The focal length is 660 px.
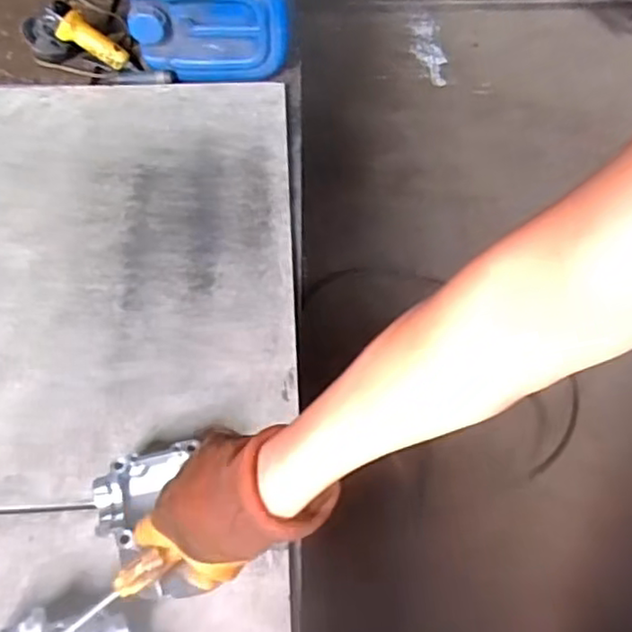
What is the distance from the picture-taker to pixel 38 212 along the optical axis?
1011mm

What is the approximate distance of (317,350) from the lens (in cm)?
151.9

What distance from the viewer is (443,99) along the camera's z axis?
1.999 metres

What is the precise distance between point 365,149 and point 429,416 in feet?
4.982

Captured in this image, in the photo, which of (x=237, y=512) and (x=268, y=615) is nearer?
(x=237, y=512)

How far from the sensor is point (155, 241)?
988 millimetres

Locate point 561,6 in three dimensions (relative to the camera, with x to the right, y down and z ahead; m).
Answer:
(0.938, -1.182, 2.415)

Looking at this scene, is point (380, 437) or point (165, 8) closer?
point (380, 437)

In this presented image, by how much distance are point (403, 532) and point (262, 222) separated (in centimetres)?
55.0

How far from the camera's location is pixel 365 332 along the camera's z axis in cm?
157.4

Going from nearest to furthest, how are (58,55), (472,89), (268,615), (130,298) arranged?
(268,615) → (130,298) → (58,55) → (472,89)

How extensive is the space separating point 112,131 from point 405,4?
1.645 meters

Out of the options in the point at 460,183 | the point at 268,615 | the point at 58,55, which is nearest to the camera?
the point at 268,615

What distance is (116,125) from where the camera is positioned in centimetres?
114.1

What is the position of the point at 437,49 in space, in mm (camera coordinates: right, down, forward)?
(408, -893, 2135)

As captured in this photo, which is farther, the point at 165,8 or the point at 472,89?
the point at 472,89

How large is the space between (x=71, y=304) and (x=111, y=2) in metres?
0.825

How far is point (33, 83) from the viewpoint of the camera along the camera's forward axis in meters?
1.181

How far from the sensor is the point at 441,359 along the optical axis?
38.0 cm

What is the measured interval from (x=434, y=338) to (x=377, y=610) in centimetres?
83.8

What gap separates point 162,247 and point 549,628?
833 millimetres

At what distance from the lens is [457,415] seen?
39.2 cm

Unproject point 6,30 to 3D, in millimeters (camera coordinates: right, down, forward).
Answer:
(-641, -594, 1326)
